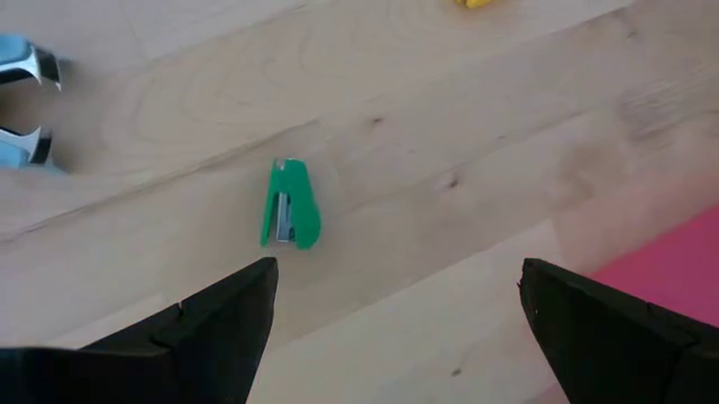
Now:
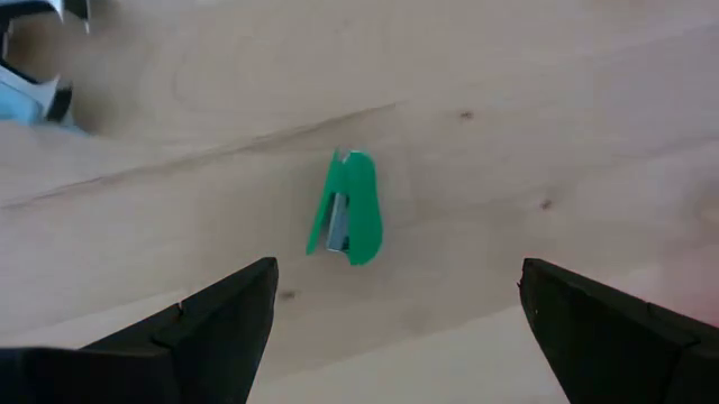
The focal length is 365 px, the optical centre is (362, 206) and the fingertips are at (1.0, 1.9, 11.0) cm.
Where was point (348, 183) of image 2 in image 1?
[288, 185]
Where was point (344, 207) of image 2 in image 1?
[287, 204]
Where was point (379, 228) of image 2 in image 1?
[317, 218]
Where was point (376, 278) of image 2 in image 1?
[321, 260]
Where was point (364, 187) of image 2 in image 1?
[301, 187]
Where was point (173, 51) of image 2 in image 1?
[132, 97]
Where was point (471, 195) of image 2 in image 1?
[391, 184]
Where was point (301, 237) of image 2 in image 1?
[254, 234]
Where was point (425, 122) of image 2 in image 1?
[344, 130]
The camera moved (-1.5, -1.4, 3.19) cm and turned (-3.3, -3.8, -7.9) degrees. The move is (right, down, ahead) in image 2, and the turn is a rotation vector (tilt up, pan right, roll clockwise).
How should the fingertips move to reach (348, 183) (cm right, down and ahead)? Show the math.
Same point in image 1: (288, 185)
Lens distortion: small
With the camera's turn undone = (288, 185) rotated by (3.3, 3.8, 7.9) degrees = (317, 156)
Disparity in x = 317 - 348 = -31 px
Pixels from centre = 317 - 362 = -45 px
Depth = (focal length * move right - pixels from centre * move ahead) / disparity = (365 * (-1.5) - (-45) * 3.19) / (-31) = (-547.5 - (-143.55)) / (-31) = -403.95 / (-31) = 13.0 cm
Right of the camera = (x - centre x) * depth / focal length = (348 - 362) * 13.0 / 365 = -0.5 cm
Down from the camera = (y - centre y) * depth / focal length = (183 - 206) * 13.0 / 365 = -0.8 cm
From the fingertips = (right, down, depth) - fingertips = (-0.5, -0.8, 13.0) - (1.0, 1.9, 11.0) = (-1.5, -2.7, 2.0) cm
Is that point where the fingertips would close? no
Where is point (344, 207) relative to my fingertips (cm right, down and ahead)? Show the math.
Same point in image 1: (287, 204)
Lens distortion: small
With the camera's turn undone = (287, 204) rotated by (3.3, 3.8, 7.9) degrees = (314, 175)
Disparity in y = 175 - 207 = -32 px
Pixels from centre = 175 - 206 = -31 px
Depth = (focal length * move down - pixels from centre * move ahead) / disparity = (365 * (-1.4) - (-31) * 3.19) / (-32) = (-511 - (-98.89)) / (-32) = -412.11 / (-32) = 12.9 cm
Right of the camera = (x - centre x) * depth / focal length = (344 - 362) * 12.9 / 365 = -0.6 cm
Down from the camera = (y - centre y) * depth / focal length = (207 - 206) * 12.9 / 365 = 0.0 cm
From the fingertips = (right, down, depth) - fingertips = (-0.6, 0.0, 12.9) - (1.0, 1.9, 11.0) = (-1.6, -1.9, 1.9) cm
Is that point where the fingertips would close? no
